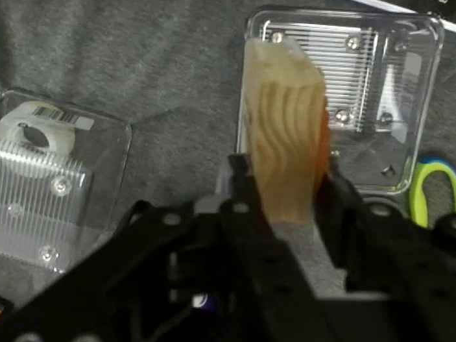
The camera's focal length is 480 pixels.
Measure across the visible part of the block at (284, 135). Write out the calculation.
Real size ≈ 6.4 cm
Edges: (282, 223), (288, 46)
Size in pixels = √((288 - 282)² + (223 - 46)²) = 177 px
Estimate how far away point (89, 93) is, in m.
0.351
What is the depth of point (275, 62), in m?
0.162
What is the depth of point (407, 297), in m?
0.090
